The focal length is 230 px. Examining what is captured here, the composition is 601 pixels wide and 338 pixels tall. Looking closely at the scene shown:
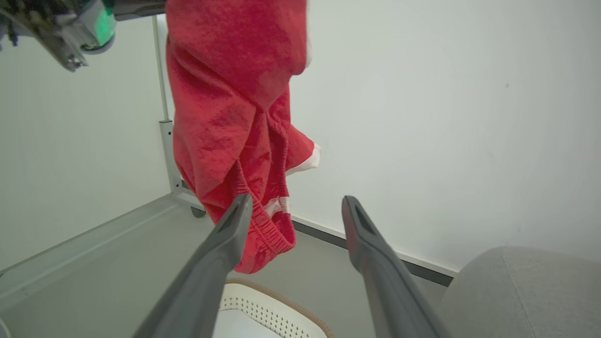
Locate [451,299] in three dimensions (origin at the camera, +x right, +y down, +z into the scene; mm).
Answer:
(302, 223, 440)

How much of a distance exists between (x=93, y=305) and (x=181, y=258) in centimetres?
24.8

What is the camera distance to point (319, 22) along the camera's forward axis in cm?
62.7

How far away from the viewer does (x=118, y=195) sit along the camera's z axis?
789 mm

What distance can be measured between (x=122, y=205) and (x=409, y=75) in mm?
1009

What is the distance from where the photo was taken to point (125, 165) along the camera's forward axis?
30.92 inches

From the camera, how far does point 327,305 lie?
25.19 inches

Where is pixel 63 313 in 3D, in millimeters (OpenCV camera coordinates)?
(-608, 326, 553)

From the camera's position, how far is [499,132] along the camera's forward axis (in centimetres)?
52.6

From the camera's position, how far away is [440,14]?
503mm

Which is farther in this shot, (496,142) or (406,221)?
(406,221)

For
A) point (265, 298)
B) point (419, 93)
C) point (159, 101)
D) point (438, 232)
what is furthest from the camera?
point (159, 101)

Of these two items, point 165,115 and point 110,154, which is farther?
point 165,115

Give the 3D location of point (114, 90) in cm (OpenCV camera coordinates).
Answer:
(-58.1, -30.6, 70.1)

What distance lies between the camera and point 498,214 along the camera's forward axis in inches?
23.07

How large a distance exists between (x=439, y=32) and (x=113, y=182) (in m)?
1.052

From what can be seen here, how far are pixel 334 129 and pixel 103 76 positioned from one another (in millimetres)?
717

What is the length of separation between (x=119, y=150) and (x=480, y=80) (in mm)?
1061

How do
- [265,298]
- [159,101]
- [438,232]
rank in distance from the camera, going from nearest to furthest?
[265,298]
[438,232]
[159,101]

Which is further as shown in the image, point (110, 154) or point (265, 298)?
point (110, 154)

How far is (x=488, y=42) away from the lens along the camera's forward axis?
0.480m

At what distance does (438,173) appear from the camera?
622mm

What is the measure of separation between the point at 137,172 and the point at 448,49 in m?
1.024
